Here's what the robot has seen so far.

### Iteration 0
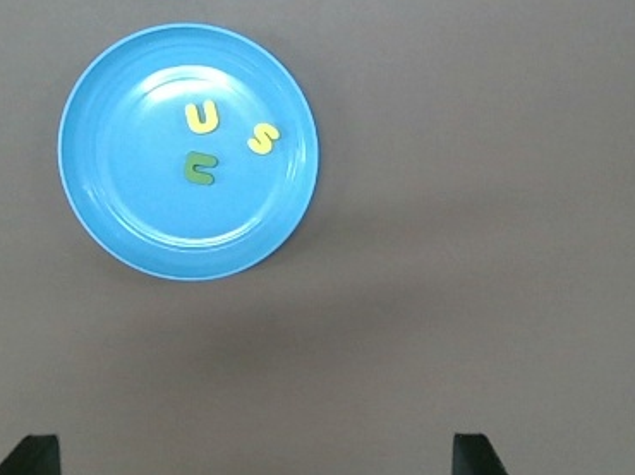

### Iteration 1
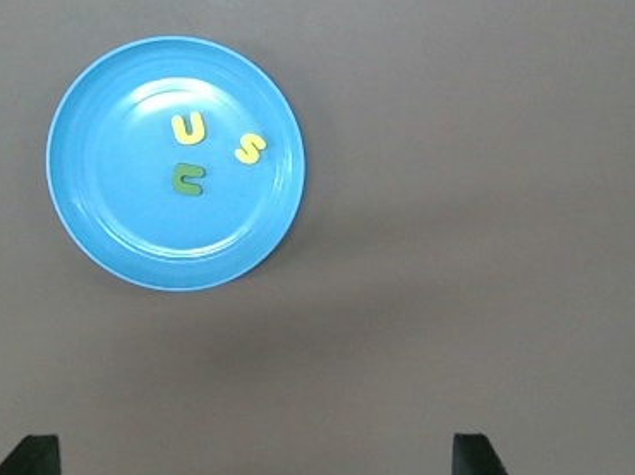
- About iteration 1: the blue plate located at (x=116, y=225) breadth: 198 mm.
